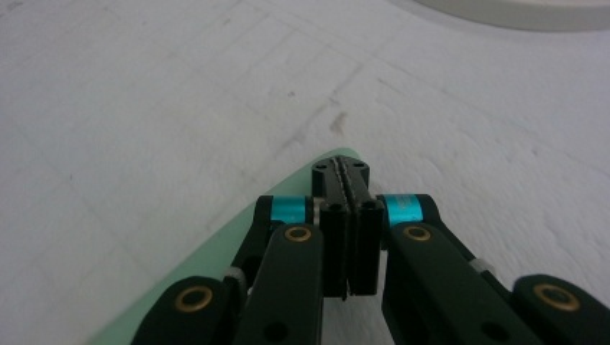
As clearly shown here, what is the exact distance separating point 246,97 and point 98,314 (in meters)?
0.095

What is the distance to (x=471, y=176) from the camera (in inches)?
4.35

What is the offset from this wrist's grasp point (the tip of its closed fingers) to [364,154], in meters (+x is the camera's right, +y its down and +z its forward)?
(0.014, -0.013, 0.005)

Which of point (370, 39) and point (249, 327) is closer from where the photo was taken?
point (249, 327)

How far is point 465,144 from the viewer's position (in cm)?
11.6

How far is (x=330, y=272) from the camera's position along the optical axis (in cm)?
7.7

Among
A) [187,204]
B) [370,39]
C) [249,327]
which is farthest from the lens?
[370,39]

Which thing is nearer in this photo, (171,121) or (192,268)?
(192,268)

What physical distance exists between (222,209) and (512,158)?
0.349ft

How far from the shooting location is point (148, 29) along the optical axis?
0.158 metres

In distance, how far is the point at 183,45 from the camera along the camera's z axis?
151 millimetres

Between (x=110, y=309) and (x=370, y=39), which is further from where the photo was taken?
(x=370, y=39)

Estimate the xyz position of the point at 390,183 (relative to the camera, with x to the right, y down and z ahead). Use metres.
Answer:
(0.031, 0.004, 0.112)

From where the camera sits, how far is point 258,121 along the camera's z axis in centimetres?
12.8

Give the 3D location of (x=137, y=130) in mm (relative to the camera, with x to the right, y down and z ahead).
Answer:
(-70, -18, 131)

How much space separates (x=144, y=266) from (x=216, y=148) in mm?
49

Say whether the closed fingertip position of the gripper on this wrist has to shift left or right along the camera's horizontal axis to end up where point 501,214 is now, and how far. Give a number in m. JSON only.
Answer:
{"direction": "right", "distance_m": 0.057}

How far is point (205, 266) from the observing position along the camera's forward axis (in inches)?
3.88

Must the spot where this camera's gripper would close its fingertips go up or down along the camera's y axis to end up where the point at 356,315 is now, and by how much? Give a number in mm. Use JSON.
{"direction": "down", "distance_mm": 33}

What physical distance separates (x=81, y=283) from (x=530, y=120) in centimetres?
17.2

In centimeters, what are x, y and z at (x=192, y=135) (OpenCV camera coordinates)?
(-4.6, -1.5, 12.8)

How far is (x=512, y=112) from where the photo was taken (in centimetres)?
12.0

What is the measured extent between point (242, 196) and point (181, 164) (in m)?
0.029

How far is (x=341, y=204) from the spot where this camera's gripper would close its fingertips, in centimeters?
3.5

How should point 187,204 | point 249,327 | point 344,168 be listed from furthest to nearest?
point 187,204
point 344,168
point 249,327

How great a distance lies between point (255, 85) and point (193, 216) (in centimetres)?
6.2

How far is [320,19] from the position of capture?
0.152 metres
